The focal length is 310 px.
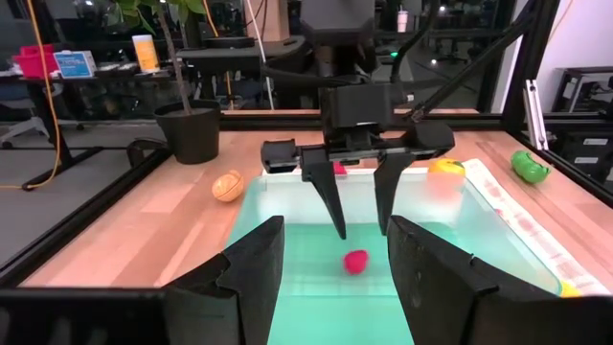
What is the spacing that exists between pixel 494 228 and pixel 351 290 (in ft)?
0.49

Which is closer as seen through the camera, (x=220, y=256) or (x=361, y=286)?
(x=220, y=256)

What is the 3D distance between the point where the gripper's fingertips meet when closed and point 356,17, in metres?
0.20

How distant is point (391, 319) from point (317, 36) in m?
0.23

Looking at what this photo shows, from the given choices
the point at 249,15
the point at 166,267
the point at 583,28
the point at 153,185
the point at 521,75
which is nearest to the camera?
the point at 166,267

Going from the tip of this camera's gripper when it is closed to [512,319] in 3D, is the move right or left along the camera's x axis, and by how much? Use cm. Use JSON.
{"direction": "right", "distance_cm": 2.1}

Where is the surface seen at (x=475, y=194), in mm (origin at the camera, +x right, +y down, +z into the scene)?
(180, 20, 334)

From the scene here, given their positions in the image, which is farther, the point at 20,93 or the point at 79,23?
the point at 79,23

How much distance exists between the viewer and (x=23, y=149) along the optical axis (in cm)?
279.2

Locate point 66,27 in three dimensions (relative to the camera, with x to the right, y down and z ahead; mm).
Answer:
(-2423, -1483, 3062)

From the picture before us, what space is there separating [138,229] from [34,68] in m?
2.15

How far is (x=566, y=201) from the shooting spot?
1.439ft

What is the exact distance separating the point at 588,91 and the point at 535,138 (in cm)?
319.8

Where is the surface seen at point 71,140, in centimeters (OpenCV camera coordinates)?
(-231.2, -34.4, 298.0)

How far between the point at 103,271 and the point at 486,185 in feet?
1.70

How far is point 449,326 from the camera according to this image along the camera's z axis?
6.6 cm

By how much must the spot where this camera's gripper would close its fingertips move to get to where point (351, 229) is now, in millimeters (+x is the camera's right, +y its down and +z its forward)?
(43, 49, 282)

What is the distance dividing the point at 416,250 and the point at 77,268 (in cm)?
40.0

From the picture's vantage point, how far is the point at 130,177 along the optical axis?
0.52 metres

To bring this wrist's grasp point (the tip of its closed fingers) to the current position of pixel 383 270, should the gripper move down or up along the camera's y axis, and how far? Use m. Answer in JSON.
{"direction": "down", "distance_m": 0.081}

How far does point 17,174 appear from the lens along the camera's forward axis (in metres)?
2.31

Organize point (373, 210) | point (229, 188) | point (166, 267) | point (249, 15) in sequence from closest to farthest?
point (166, 267) → point (373, 210) → point (229, 188) → point (249, 15)

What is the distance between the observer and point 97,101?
3.40 m

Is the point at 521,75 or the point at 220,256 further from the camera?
the point at 521,75

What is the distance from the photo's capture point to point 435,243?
0.263 ft

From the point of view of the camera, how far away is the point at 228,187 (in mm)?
448

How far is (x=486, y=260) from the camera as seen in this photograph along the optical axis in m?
0.32
